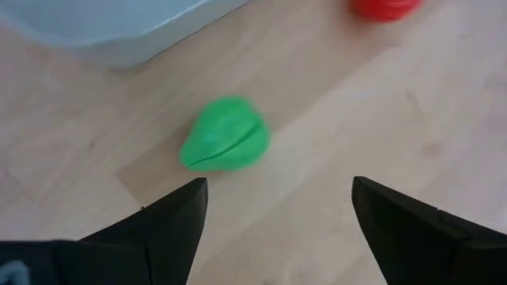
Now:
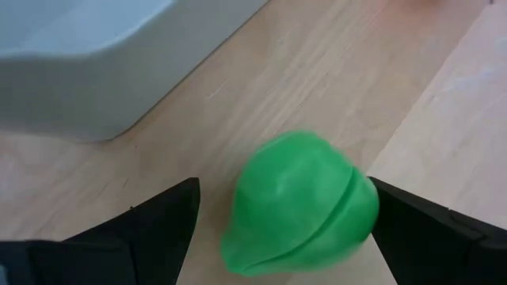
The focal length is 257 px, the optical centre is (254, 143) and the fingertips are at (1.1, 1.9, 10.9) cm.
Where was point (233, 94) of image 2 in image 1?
[209, 60]
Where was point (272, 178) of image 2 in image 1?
[216, 117]
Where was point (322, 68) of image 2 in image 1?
[269, 60]
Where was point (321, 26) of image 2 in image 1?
[276, 31]
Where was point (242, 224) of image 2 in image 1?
[196, 139]
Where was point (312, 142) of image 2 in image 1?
[243, 107]
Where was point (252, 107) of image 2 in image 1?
[219, 73]
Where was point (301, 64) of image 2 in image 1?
[256, 53]
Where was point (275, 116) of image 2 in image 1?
[232, 82]
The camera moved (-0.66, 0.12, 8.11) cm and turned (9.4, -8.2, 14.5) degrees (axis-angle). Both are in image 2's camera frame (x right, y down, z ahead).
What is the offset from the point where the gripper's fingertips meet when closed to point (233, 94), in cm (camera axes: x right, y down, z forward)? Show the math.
Match in image 1: (209, 60)
Lens distortion: small
Without the rotation = (209, 60) rotated by (-9.4, 8.2, -14.5) degrees = (234, 114)
Parallax in y = 114 - 94 = 20 px
Pixels from centre = 114 - 143 = -29 px
Depth = (focal length * move down - pixels from centre * move ahead) / parallax = (257 * 0.12 - (-29) * 8.11) / 20 = (30.84 - (-235.19)) / 20 = 266.03 / 20 = 13.3 cm
Right of the camera = (x - centre x) * depth / focal length = (233 - 254) * 13.3 / 257 = -1.1 cm
Down from the camera = (y - centre y) * depth / focal length = (94 - 143) * 13.3 / 257 = -2.5 cm
Offset = (right, down, depth) - fingertips = (-1.1, -2.5, 13.3) - (1.1, 1.9, 10.9) = (-2.2, -4.4, 2.4) cm
Would closing now pinch that exact spot? no
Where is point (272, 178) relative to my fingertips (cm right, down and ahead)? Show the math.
Match in image 1: (216, 117)
Lens distortion: small
Without the rotation = (216, 117) rotated by (-9.4, 8.2, -14.5) degrees = (253, 165)
Parallax in x = 253 - 272 = -19 px
Pixels from centre = 253 - 254 = -1 px
Depth = (focal length * move right - pixels from centre * move ahead) / parallax = (257 * (-0.66) - (-1) * 8.11) / (-19) = (-169.62 - (-8.11)) / (-19) = -161.51 / (-19) = 8.5 cm
Right of the camera = (x - centre x) * depth / focal length = (272 - 254) * 8.5 / 257 = 0.6 cm
Down from the camera = (y - centre y) * depth / focal length = (178 - 143) * 8.5 / 257 = 1.2 cm
Offset = (right, down, depth) - fingertips = (0.6, 1.2, 8.5) - (1.1, 1.9, 10.9) = (-0.5, -0.7, -2.4) cm
Would closing now pinch that exact spot? maybe
